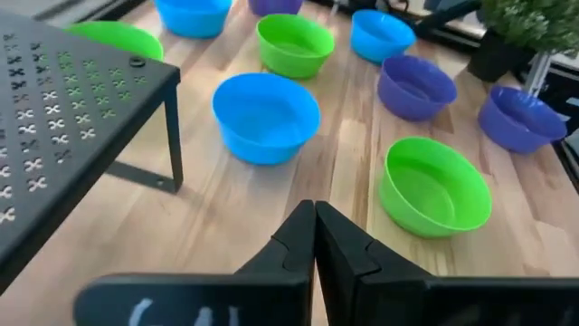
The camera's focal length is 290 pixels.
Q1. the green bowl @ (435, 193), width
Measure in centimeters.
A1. Around 12.1 cm, I'd say.

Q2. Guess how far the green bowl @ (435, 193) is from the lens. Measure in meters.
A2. Somewhere near 0.367 m.

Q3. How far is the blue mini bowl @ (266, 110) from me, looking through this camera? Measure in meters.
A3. I'd estimate 0.385 m.

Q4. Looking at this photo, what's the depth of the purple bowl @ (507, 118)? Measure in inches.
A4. That's 17.2 in.

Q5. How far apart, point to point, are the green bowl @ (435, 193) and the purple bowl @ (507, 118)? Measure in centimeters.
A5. Close to 19.4 cm.

